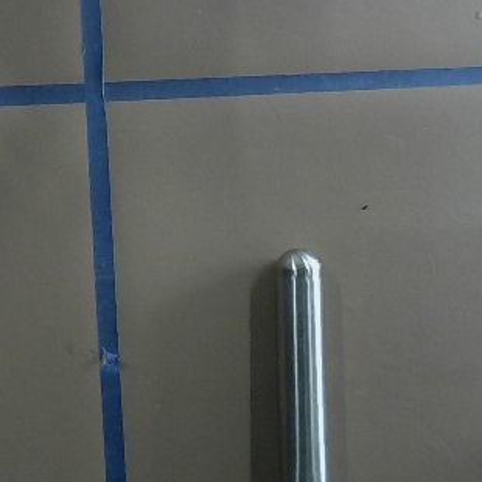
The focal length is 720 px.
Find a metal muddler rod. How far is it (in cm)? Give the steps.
Location: (302, 342)
Endpoints: (279, 382), (323, 381)
Span in the image = √((323 - 279)² + (382 - 381)²) = 44 px
True span ≈ 2.2 cm
Depth = focal length × true span / span in the image = 720 × 2.2 / 44 = 36.0 cm
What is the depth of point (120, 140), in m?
0.364
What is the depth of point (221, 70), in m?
0.371
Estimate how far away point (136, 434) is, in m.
0.362
